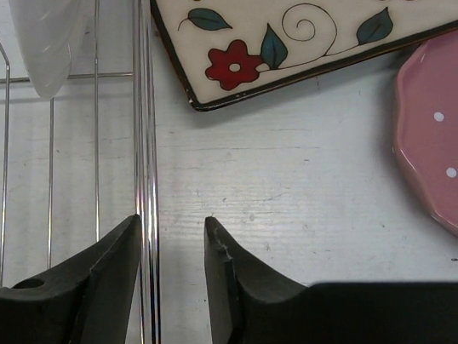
In a per-half count of items, which half's total, right or left, does the dish rack seen at 24,178 add to?
left
Would a small pan to the right move the dish rack seen at 24,178 closer to the edge of the picture?
yes
